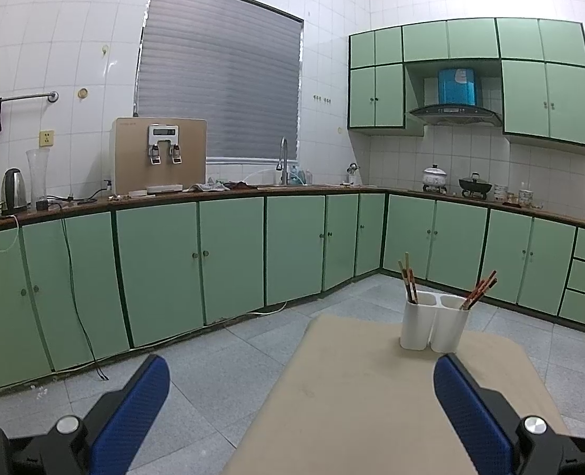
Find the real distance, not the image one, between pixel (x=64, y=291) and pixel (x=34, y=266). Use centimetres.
Looks like 18.2 centimetres.
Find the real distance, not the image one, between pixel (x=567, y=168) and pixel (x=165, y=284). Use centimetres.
Looks like 312.8 centimetres.
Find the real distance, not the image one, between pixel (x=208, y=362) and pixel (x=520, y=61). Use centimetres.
Looks like 299.2 centimetres.
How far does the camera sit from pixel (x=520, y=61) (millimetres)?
1787 millimetres.
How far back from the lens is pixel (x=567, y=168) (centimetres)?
Estimated at 197.8 centimetres.
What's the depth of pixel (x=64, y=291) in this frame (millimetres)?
Around 1142 millimetres.
